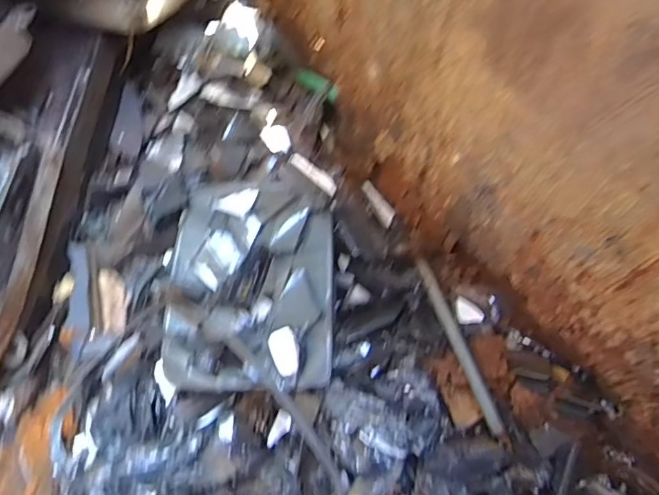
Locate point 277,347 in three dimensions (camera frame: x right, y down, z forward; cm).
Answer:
(-6.1, 11.5, 52.6)

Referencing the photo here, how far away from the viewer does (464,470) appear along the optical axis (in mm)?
535

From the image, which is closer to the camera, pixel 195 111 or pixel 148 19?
pixel 148 19

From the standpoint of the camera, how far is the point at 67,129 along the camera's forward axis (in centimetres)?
59.6

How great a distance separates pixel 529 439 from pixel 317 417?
0.264 metres

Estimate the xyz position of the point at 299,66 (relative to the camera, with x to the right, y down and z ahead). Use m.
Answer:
(-0.049, -0.299, 0.752)

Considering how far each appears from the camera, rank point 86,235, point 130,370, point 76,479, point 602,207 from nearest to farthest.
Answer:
point 602,207, point 76,479, point 130,370, point 86,235

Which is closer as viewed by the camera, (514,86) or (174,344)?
(514,86)

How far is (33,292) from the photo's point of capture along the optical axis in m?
0.590

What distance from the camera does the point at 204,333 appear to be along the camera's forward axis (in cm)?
54.9

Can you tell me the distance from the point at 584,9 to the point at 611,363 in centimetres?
34.1

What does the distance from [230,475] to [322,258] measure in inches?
11.44

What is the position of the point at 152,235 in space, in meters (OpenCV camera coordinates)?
(-0.249, -0.017, 0.640)

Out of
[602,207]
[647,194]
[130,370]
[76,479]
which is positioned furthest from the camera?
[130,370]

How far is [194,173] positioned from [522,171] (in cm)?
46.5

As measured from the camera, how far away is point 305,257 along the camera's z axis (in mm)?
587

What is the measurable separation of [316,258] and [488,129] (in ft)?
0.847

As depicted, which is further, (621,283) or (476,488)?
(476,488)

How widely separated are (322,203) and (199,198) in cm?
17.2

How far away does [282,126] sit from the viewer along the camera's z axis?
73.1 cm

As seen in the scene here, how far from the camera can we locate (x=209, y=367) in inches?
20.29

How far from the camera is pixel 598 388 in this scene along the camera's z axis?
20.78 inches

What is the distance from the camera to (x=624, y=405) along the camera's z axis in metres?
0.480
